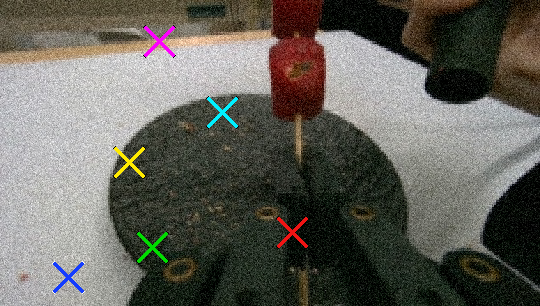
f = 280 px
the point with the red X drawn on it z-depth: 0.079 m
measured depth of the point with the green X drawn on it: 0.150 m
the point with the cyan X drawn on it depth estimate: 0.265 m
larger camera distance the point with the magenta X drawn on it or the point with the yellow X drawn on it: The point with the magenta X drawn on it
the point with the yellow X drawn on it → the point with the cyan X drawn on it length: 0.099 m
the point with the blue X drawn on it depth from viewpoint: 0.153 m
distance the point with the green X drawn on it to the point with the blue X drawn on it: 0.051 m
